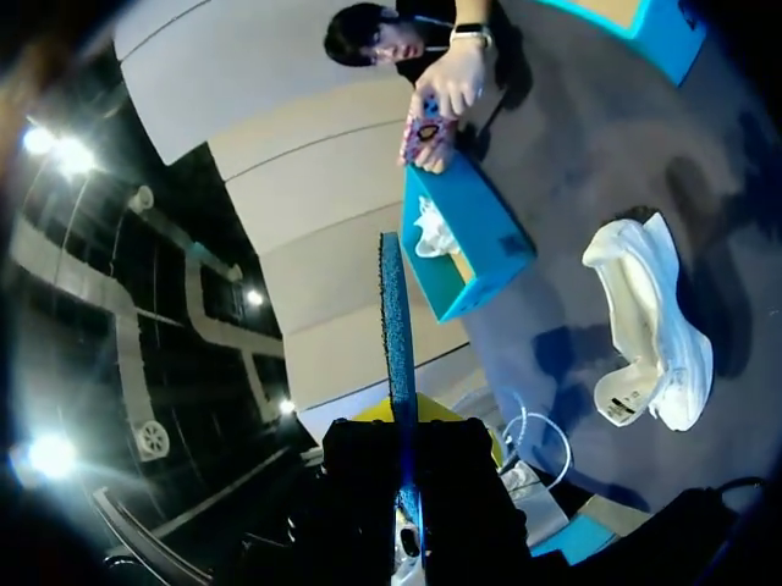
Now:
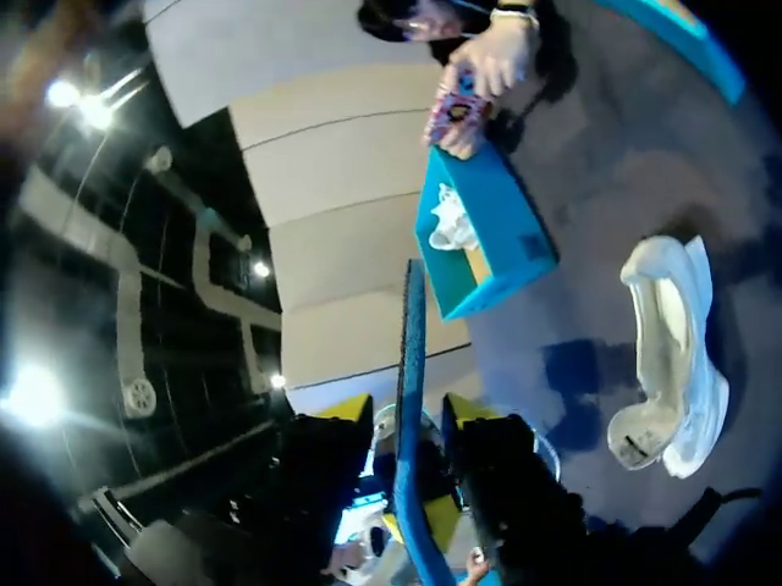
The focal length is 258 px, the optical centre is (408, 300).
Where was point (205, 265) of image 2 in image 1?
[199, 300]
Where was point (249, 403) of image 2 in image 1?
[261, 433]
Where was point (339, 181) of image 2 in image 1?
[321, 202]
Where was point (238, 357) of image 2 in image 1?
[244, 388]
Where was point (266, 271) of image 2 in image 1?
[260, 299]
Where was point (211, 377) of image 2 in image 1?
[220, 410]
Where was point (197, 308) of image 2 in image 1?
[197, 344]
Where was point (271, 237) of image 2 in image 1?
[262, 264]
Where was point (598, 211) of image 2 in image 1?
[564, 204]
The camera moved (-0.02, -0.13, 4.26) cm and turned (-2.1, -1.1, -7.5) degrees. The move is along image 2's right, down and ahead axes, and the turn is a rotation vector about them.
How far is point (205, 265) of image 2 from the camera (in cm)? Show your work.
Match in image 1: (199, 300)
Lens distortion: too large to triangulate
Depth ≈ 381.4 cm
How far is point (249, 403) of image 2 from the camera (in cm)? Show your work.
Match in image 1: (261, 433)
Lens distortion: too large to triangulate
Depth ≈ 452.9 cm
